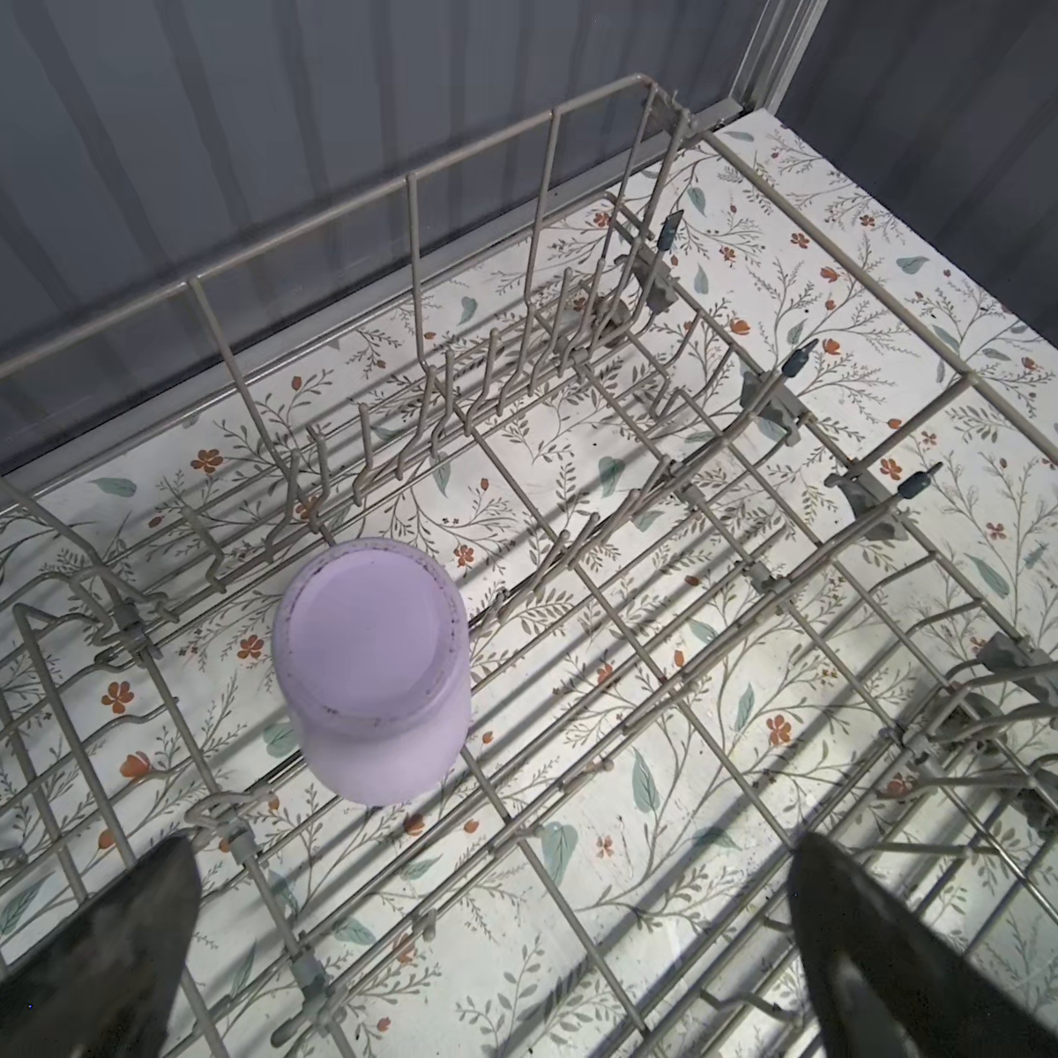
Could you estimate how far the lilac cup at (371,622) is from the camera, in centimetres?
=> 18.5 centimetres
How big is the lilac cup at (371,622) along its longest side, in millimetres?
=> 90 millimetres
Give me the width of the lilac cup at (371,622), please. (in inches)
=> 2.3 inches
